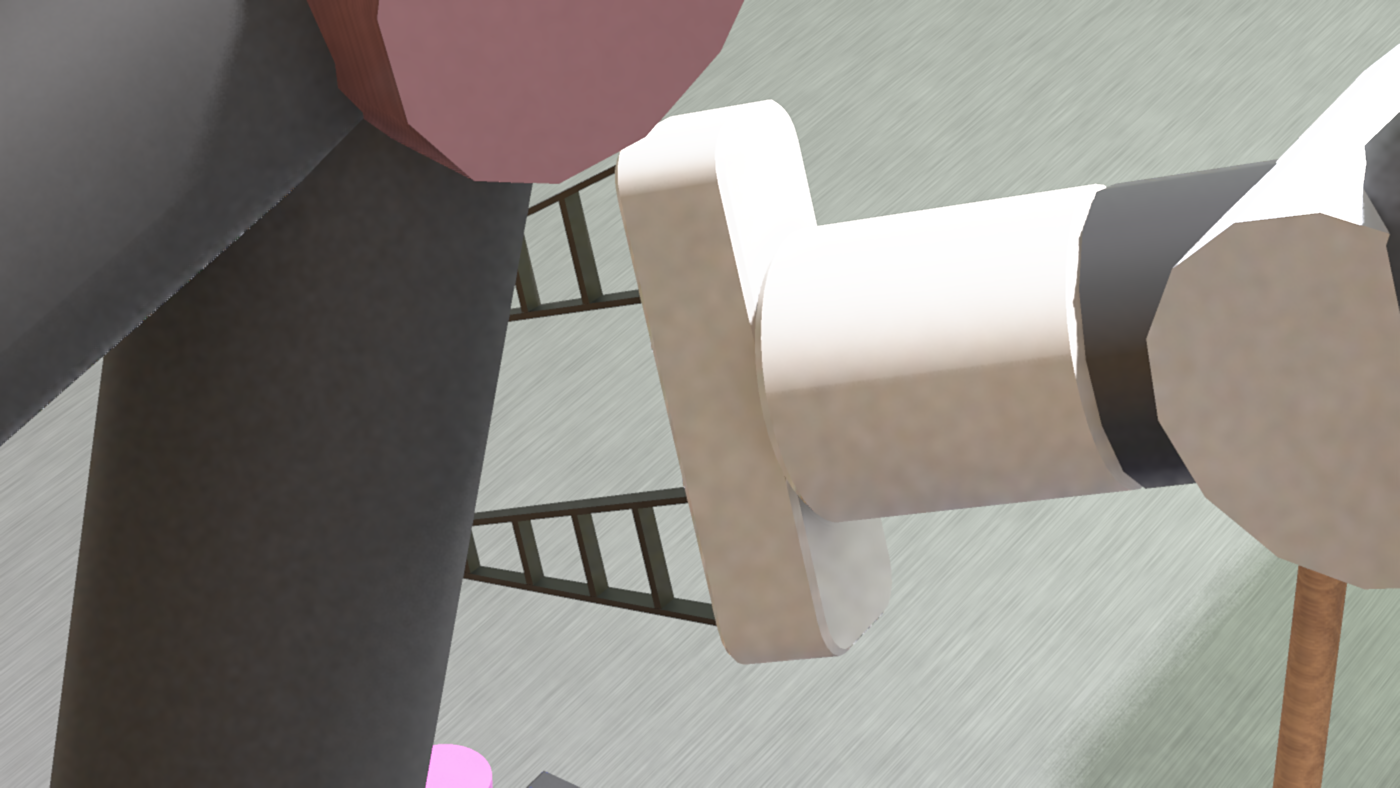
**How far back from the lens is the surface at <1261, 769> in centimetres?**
205.9

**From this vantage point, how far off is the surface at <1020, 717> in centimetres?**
210.4

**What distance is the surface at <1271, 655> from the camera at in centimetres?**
215.0

